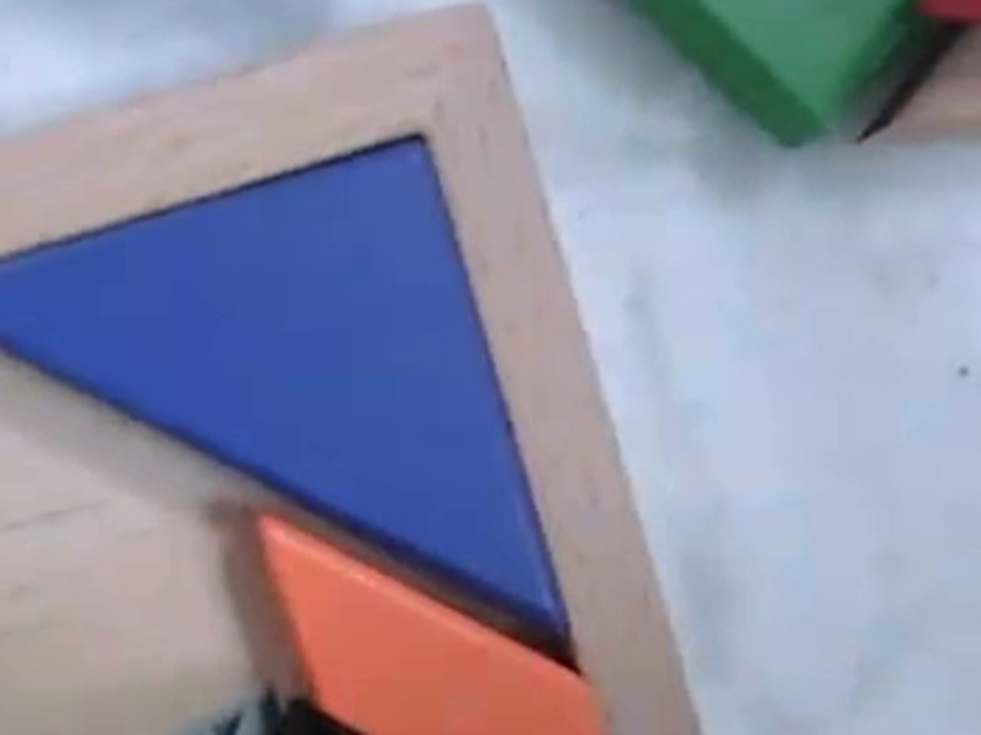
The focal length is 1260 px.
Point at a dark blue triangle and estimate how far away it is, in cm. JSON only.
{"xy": [284, 343], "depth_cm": 11.7}
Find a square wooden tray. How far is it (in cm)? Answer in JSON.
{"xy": [564, 444], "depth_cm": 12.1}
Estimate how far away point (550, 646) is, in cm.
12.4
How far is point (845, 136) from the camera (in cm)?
13.0
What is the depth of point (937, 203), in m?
0.132
